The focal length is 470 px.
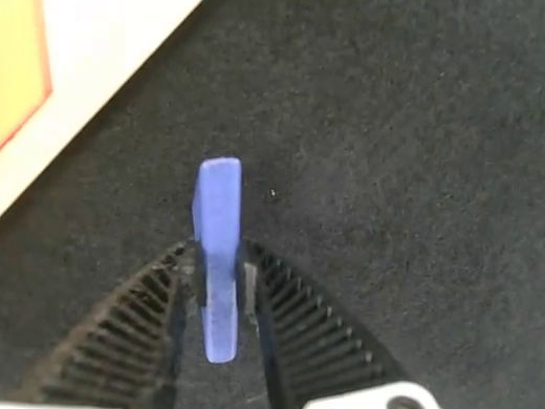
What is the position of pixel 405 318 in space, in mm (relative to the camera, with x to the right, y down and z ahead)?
(48, 42, 175)

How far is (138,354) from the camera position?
9.1 centimetres

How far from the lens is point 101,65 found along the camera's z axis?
12.9 centimetres

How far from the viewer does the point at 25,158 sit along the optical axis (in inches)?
5.31

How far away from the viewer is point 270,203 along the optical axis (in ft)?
0.51

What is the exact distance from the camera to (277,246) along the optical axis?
16.0 cm

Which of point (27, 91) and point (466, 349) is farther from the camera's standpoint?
point (466, 349)

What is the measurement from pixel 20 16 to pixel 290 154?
8.3 centimetres

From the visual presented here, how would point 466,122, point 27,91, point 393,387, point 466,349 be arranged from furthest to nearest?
point 466,349, point 466,122, point 27,91, point 393,387

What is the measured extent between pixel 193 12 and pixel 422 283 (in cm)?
11.8

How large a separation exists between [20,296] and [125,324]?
0.08 m

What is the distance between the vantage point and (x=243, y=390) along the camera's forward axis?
0.17m

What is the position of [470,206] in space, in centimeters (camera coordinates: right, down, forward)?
(6.8, 0.1, 16.4)

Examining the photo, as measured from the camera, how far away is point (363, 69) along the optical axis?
145 mm

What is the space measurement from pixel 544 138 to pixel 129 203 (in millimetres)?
138

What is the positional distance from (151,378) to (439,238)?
11.5cm

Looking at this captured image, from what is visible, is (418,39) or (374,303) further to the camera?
(374,303)

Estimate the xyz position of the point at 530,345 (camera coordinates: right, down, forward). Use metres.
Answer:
(0.100, 0.055, 0.186)

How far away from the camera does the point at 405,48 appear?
14.5 centimetres

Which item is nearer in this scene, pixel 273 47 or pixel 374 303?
pixel 273 47

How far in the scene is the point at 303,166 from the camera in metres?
0.15

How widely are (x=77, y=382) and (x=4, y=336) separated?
9.4 centimetres

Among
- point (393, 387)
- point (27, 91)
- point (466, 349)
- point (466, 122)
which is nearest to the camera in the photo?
point (393, 387)
